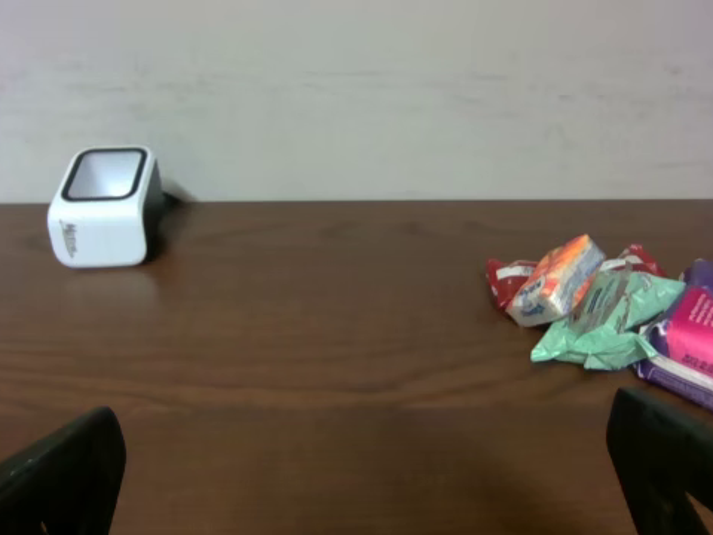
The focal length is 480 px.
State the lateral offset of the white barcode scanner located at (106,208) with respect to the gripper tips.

Left 0.23 meters

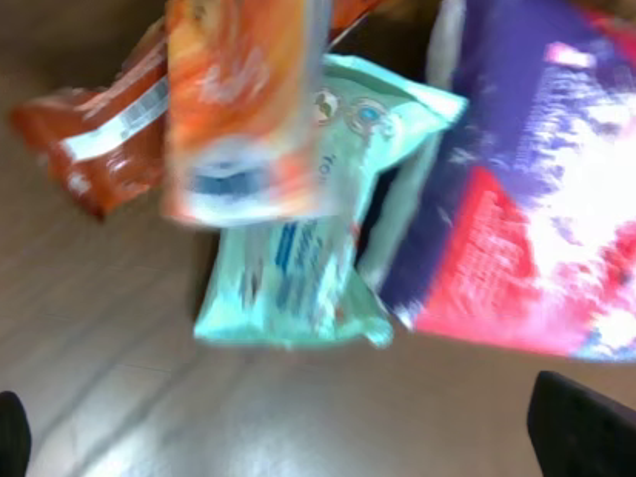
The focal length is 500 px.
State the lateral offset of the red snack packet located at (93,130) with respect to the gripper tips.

Left 0.06 meters

